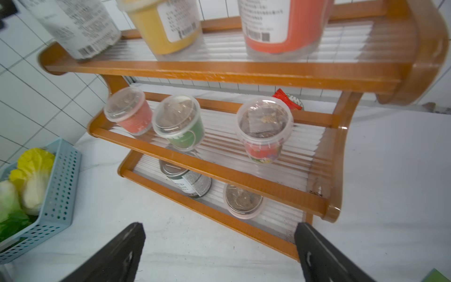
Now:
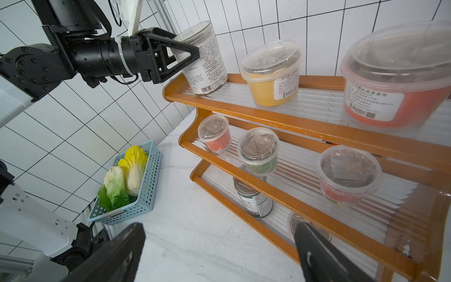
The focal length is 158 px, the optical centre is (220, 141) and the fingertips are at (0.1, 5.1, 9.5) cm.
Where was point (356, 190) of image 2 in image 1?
[271, 140]
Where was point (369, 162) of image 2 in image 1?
[281, 110]
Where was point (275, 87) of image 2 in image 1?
[162, 18]
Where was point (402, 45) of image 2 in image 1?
out of view
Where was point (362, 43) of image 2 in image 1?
out of view
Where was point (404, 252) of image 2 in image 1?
[318, 192]
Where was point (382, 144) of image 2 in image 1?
[280, 71]
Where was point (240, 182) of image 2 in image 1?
[167, 162]
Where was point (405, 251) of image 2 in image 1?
[319, 191]
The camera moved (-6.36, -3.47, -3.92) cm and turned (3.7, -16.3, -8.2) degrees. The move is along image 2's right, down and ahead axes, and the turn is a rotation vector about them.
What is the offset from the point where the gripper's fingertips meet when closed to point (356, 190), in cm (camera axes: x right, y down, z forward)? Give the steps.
In image 1: (271, 140)
Lens distortion: small
Without the rotation = (271, 140) rotated by (-3.7, 16.3, 8.2) degrees = (326, 163)
Shift in x = 326 - 356 = -30 px
Pixels from centre = 326 - 220 = 106 px
Depth = (focal length × move right - pixels from centre × move ahead) / shift = (158 × (-6.36) - 106 × (-3.92)) / (-30) = (-1004.88 - (-415.52)) / (-30) = -589.36 / (-30) = 19.6 cm
Right of the camera ≈ 17.0 cm
Down from the camera ≈ 5.7 cm
Offset = (right, down, depth) - fingertips = (17.0, 5.7, 19.6) - (0.1, 5.1, 9.5) = (16.9, 0.6, 10.1) cm
Would closing now pinch that exact spot? no
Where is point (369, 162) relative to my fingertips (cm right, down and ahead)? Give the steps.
In image 1: (281, 110)
Lens distortion: small, but non-square pixels can throw off triangulation
Depth ≈ 21.0 cm
Right of the camera ≈ 19.9 cm
Down from the camera ≈ 2.6 cm
Offset = (right, down, depth) - fingertips = (19.9, 2.6, 21.0) - (0.1, 5.1, 9.5) = (19.8, -2.5, 11.5) cm
Would closing now pinch that exact spot? no
